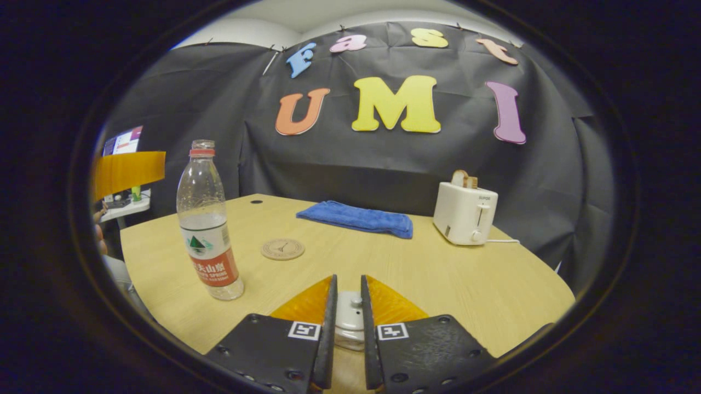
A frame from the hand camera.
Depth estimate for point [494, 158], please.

44.5 centimetres

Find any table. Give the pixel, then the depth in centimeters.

[465, 284], 21.9 centimetres

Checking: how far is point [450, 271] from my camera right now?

26.8 centimetres

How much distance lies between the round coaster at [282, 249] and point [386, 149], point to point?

51.7 centimetres

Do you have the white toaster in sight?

yes

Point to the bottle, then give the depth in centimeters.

[208, 230], 13.6 centimetres

